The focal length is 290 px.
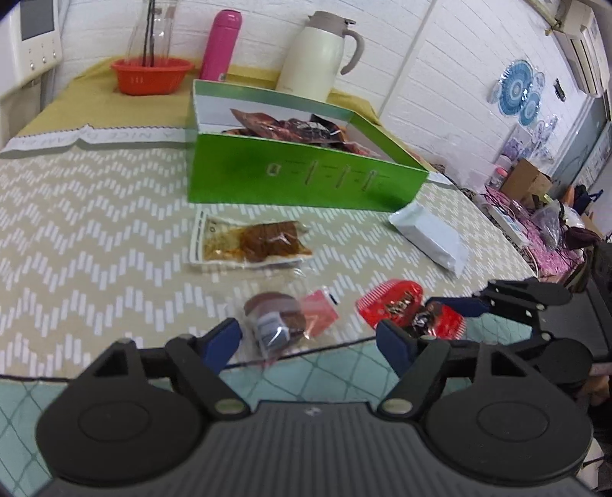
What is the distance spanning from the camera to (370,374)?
183 mm

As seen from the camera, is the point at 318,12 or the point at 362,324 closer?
the point at 362,324

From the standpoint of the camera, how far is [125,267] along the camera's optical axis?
0.169 m

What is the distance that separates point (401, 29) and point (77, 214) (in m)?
0.917

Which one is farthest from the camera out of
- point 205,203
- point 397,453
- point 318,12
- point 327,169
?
point 318,12

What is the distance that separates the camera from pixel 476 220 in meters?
0.498

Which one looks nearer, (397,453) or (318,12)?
(397,453)

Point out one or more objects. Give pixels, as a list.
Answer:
- clear-wrapped brown cake [278,320]

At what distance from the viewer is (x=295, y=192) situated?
0.281 meters

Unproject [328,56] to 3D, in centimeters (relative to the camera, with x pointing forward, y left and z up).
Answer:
(54.5, -3.2, 46.1)

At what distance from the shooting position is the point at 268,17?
51.2cm

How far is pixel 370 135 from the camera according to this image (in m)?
0.430

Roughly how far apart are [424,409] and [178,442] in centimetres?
5.7

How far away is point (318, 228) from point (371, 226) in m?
0.075

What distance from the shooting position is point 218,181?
0.238 metres

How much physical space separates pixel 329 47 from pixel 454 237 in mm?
519

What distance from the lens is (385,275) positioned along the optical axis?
268mm

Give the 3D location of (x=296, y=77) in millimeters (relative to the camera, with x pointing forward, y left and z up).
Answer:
(575, 44, 417)
